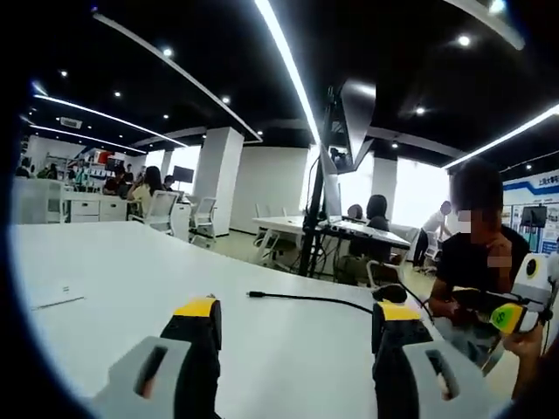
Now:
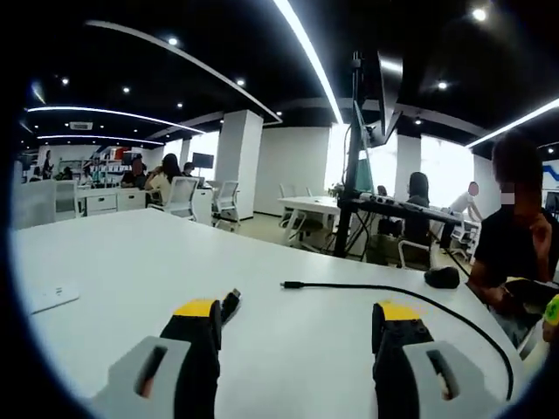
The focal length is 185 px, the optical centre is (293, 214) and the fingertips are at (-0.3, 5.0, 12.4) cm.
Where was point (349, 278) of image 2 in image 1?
[315, 293]
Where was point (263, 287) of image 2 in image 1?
[236, 296]
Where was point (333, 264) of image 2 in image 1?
[301, 281]
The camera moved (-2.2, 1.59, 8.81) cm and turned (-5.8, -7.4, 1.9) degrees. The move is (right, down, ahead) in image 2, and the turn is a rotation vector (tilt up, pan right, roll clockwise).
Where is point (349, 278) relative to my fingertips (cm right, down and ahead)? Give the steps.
Match in image 1: (315, 293)
Lens distortion: too large to triangulate
Depth ≈ 31.0 cm
Right of the camera ≈ 10.2 cm
Down from the camera ≈ 11.7 cm
From the fingertips = (right, down, depth) - fingertips = (10.2, 11.7, 31.0) - (-0.3, 5.0, 12.4) = (10.5, 6.7, 18.6) cm
Between the fingers? no
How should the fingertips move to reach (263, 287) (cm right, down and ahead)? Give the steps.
Match in image 1: (236, 296)
Lens distortion: too large to triangulate
Depth ≈ 26.1 cm
Right of the camera ≈ -4.6 cm
Down from the camera ≈ 11.1 cm
From the fingertips = (right, down, depth) - fingertips = (-4.6, 11.1, 26.1) - (-0.3, 5.0, 12.4) = (-4.3, 6.1, 13.7) cm
Between the fingers? no
